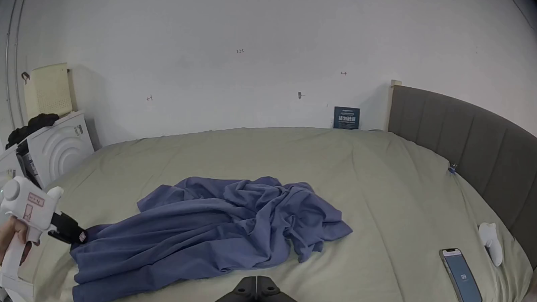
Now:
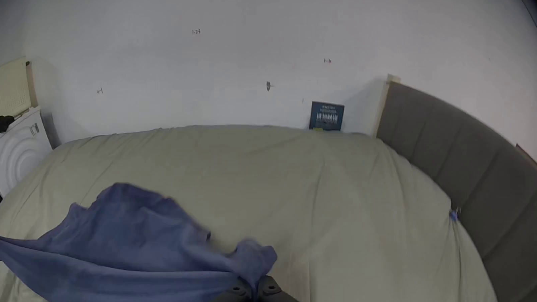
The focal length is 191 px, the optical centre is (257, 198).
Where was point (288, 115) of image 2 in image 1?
[316, 118]
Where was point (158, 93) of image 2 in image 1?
[206, 101]
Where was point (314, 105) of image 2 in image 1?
[336, 109]
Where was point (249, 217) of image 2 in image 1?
[313, 170]
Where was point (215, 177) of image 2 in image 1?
[278, 153]
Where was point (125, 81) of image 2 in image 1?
[175, 90]
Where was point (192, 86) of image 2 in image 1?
[236, 96]
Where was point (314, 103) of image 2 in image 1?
[336, 108]
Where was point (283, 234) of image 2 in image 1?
[339, 177]
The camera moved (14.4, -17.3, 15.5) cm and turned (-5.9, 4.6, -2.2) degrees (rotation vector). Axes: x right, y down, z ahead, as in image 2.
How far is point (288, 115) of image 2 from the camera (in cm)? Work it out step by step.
In image 1: (316, 118)
Lens distortion: too large to triangulate
Estimated depth ≈ 89.8 cm
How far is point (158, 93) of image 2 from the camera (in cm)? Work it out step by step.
In image 1: (206, 101)
Lens distortion: too large to triangulate
Estimated depth ≈ 80.6 cm
